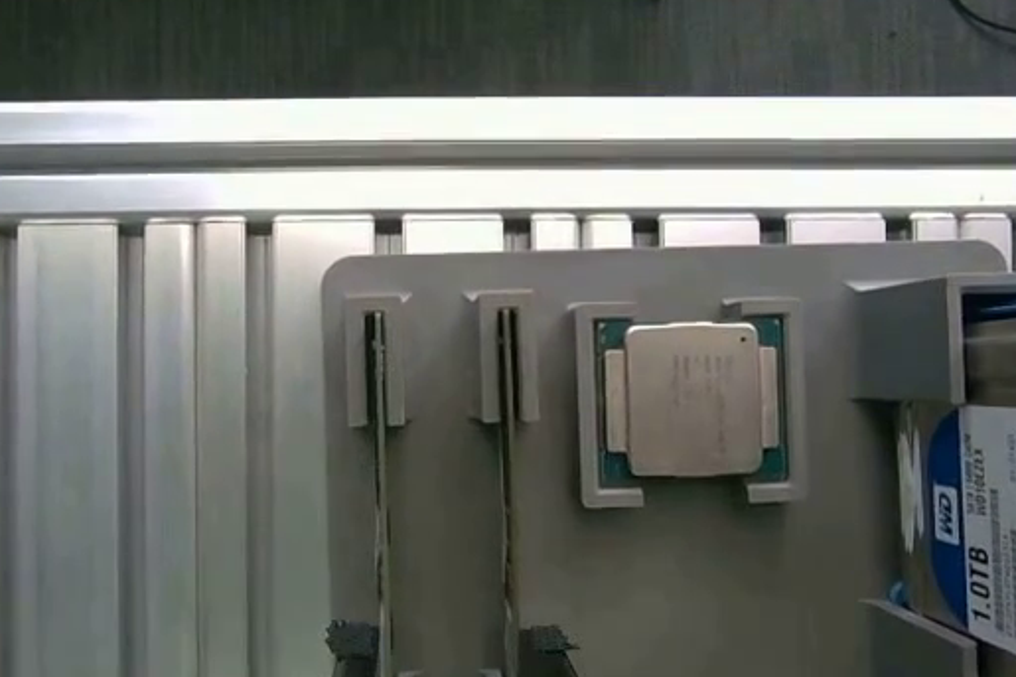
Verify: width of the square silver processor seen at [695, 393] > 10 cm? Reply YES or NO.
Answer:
NO
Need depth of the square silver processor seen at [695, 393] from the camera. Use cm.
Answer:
Roughly 21.8 cm from the viewpoint.
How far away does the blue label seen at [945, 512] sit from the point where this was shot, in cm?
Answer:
About 20.5 cm.
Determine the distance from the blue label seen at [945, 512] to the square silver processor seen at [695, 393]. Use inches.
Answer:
It comes to 2.8 in.
